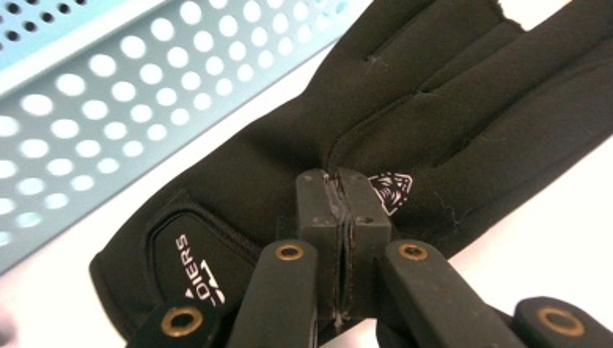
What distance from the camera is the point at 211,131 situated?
201mm

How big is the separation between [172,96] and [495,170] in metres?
0.149

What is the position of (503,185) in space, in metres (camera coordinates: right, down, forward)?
(0.068, 0.004, 0.119)

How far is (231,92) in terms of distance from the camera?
0.195m

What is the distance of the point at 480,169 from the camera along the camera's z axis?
12.2cm

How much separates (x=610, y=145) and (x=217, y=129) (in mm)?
198

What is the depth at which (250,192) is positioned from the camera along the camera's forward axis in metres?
0.147

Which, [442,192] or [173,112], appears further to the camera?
[173,112]

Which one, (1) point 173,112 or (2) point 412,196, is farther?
(1) point 173,112

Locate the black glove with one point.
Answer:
(407,107)

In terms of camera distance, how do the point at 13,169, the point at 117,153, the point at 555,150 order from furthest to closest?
1. the point at 117,153
2. the point at 13,169
3. the point at 555,150

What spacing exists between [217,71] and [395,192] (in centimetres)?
11.4

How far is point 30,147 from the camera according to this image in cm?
14.2

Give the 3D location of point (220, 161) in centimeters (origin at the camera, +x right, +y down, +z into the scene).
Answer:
(-4.0, -0.6, 16.0)

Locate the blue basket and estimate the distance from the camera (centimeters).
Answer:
(85, 92), 14.4 centimeters

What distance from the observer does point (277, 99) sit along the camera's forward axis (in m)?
0.206

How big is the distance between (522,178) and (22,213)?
21.3cm

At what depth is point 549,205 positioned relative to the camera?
5.91 inches

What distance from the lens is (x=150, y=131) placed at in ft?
0.579
